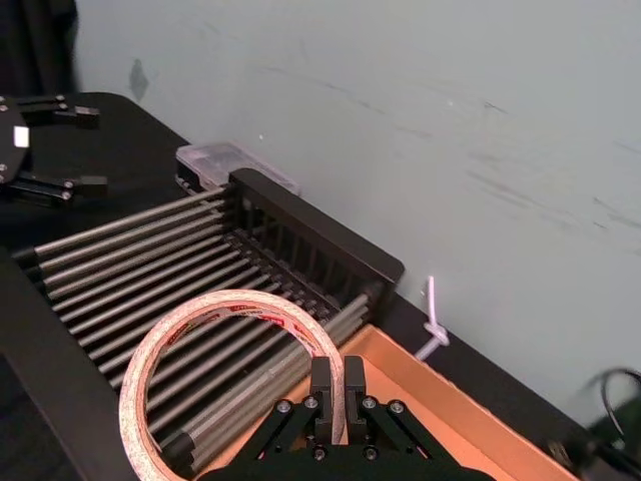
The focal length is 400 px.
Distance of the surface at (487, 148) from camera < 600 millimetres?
Yes

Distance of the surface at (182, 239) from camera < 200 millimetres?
No

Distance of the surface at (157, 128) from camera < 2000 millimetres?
Yes

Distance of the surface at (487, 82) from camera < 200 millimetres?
No

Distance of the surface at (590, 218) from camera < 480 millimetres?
Yes

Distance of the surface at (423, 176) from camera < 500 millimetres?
Yes

